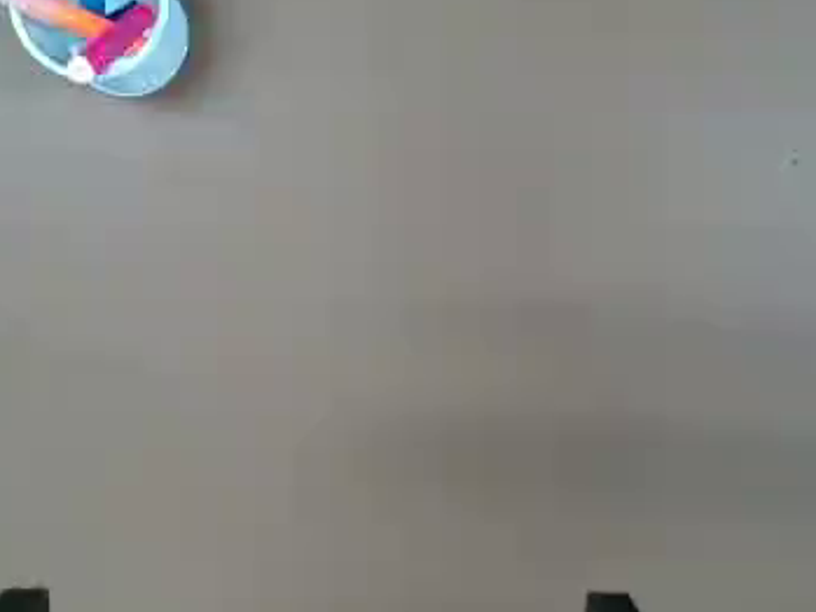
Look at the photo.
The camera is 63.1 centimetres above the table.
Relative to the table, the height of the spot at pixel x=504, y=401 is 0.0 centimetres.
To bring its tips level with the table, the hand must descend 48.1 centimetres.
